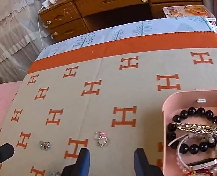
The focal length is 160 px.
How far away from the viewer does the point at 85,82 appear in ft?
1.292

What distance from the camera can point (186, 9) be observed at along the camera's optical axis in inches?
26.68

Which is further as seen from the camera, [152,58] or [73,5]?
[73,5]

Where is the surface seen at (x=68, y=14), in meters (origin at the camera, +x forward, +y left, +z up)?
(1.081, 0.301, 0.565)

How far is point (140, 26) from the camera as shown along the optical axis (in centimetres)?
48.8

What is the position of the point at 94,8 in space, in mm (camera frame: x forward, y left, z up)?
(1011, 98, 568)

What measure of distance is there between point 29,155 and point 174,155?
309mm

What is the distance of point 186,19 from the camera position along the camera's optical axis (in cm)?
44.1

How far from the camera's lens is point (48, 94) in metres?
0.424

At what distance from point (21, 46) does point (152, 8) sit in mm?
1155

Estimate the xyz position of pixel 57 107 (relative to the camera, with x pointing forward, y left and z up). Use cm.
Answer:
(37.5, 12.7, -4.6)

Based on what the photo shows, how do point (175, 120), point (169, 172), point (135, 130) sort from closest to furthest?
point (169, 172) → point (175, 120) → point (135, 130)

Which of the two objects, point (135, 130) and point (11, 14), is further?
point (11, 14)

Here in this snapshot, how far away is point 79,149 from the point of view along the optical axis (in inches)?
10.88

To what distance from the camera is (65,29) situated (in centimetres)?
119.7

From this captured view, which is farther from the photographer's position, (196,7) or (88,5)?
(88,5)

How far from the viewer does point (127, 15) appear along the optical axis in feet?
3.448

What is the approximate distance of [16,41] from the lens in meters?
1.257

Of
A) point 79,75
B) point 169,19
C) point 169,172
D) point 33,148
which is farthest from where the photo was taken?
point 169,19

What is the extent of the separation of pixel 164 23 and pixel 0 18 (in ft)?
5.041

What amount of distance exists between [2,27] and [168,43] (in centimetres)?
155.1

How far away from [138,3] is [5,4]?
1208 mm
